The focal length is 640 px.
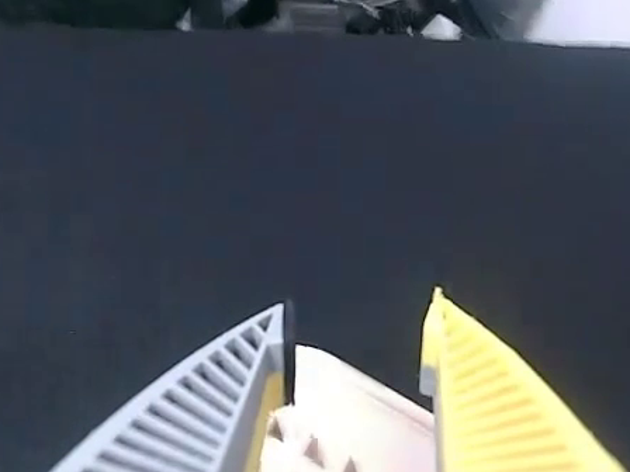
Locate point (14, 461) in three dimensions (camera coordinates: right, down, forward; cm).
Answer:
(-12.8, 9.6, 28.2)

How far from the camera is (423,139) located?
16.67 inches

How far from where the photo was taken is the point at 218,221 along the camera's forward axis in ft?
1.190

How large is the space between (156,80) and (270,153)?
0.093 m

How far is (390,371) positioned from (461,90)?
226mm

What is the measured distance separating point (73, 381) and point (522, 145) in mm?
315

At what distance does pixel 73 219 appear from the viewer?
0.349 meters

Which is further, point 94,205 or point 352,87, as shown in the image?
point 352,87

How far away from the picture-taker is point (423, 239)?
0.378 m

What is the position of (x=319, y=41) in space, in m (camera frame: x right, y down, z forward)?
(0.004, -0.142, 0.462)

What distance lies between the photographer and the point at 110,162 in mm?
374

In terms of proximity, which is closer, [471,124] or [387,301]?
[387,301]

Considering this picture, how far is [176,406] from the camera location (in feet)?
0.323

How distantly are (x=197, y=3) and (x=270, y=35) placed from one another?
0.400 m

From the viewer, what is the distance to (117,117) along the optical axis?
393 mm

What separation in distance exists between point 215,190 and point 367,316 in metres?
0.115

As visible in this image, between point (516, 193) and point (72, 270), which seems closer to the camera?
point (72, 270)

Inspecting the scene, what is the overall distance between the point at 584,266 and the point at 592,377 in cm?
7.2

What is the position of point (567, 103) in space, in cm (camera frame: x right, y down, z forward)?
(18.7, -9.8, 46.7)

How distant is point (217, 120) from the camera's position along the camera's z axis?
404 millimetres

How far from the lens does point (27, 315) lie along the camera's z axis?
1.038 feet
